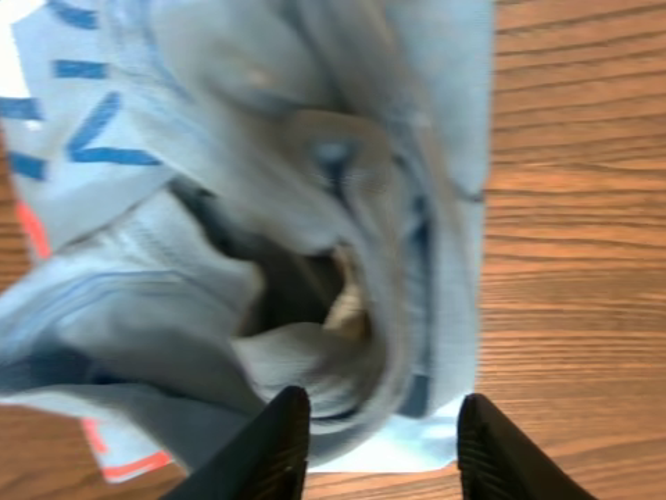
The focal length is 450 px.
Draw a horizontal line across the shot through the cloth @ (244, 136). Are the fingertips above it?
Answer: No
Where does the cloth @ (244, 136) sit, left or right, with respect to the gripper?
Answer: Left
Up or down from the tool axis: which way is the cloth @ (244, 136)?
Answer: Up
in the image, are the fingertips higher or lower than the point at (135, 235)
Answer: Lower
